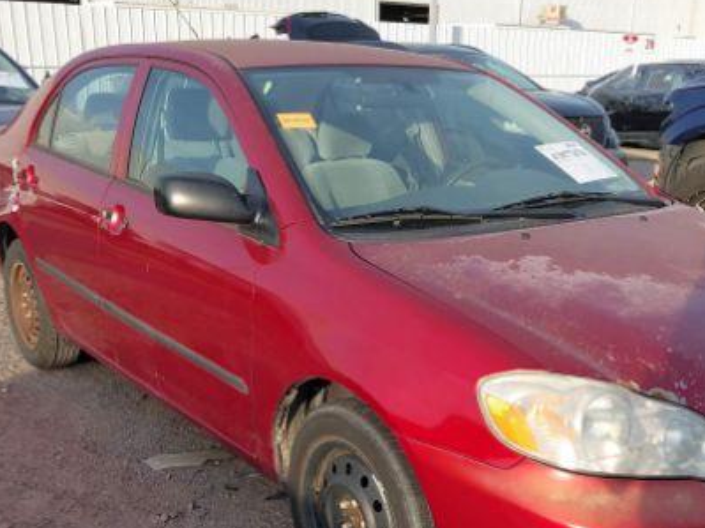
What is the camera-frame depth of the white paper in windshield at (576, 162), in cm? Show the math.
Edges: (535, 146), (617, 176)
True size across the line of sight: about 33.7 cm
Size in pixels = sqrt((617 - 535)^2 + (176 - 146)^2) = 87 px
Focal length: about 900 px
Distance = focal length * true size / size in pixels = 900 * 33.7 / 87 = 348.6 cm
